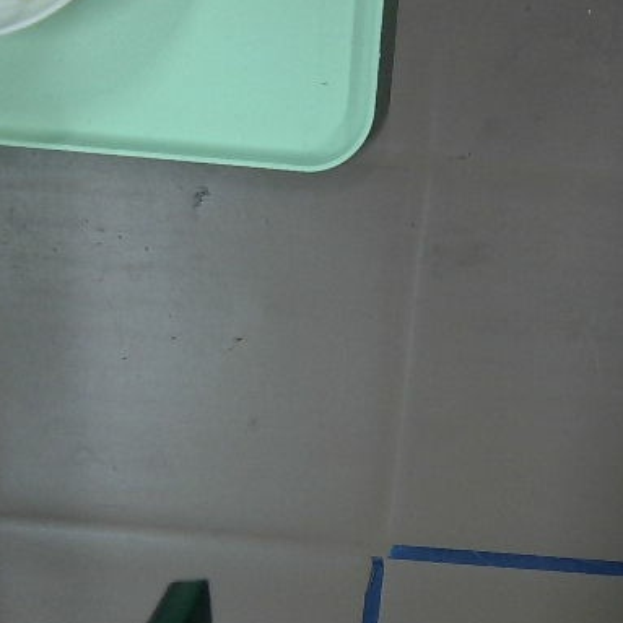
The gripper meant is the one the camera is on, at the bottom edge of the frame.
To center the tray at x=217, y=46 on the tool axis, the gripper moves 10 centimeters left and 18 centimeters up.
